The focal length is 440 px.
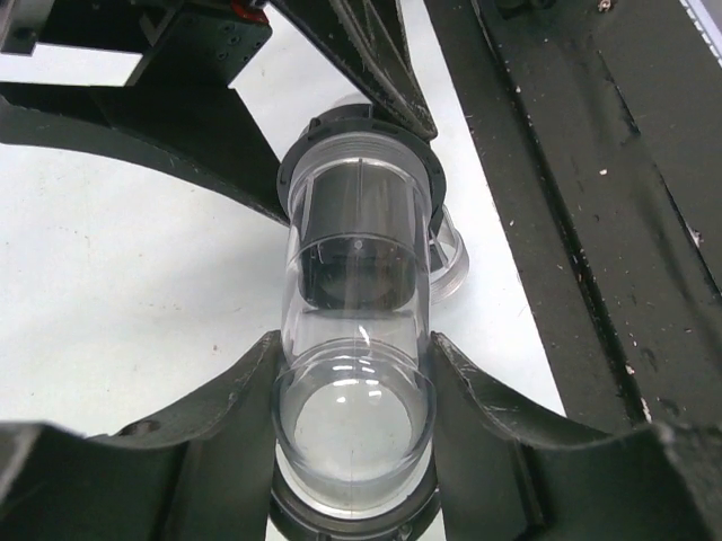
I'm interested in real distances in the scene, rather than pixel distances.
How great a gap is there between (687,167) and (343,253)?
0.837 feet

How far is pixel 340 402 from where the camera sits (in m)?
0.113

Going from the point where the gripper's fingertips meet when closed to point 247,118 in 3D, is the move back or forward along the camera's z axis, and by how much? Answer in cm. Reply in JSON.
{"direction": "forward", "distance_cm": 5.9}

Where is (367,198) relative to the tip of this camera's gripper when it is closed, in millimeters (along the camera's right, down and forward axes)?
(3, -43, 1)

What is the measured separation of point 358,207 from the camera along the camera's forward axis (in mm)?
148

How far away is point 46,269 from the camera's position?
0.463m

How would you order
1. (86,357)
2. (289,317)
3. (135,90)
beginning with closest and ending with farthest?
(289,317) < (135,90) < (86,357)

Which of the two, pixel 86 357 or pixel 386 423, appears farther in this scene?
pixel 86 357

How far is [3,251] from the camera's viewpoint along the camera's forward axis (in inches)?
19.55

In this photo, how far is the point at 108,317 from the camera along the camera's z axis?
0.415m

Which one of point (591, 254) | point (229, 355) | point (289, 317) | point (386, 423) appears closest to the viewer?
point (386, 423)

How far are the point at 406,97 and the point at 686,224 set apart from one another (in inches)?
8.44

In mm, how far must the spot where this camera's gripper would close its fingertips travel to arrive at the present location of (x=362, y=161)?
59

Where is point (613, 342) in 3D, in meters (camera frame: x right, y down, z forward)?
(0.152, 0.042, 0.267)

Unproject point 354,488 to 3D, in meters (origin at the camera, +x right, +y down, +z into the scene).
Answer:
(-0.003, 0.056, 0.115)

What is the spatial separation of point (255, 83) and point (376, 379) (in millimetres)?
389

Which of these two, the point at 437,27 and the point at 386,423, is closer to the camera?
the point at 386,423

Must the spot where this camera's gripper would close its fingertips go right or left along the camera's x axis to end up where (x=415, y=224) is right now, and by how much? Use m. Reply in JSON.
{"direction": "right", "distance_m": 0.020}

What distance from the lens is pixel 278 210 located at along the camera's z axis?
0.646ft

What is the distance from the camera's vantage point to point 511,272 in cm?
29.9

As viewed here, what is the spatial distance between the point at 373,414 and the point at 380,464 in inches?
0.54

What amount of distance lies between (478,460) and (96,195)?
0.508 m

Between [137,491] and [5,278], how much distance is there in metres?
0.572

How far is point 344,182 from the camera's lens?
15.5 centimetres

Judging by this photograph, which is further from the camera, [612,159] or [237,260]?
[237,260]

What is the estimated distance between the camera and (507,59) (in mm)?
336

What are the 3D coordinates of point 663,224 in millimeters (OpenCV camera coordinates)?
(186, -31, 271)
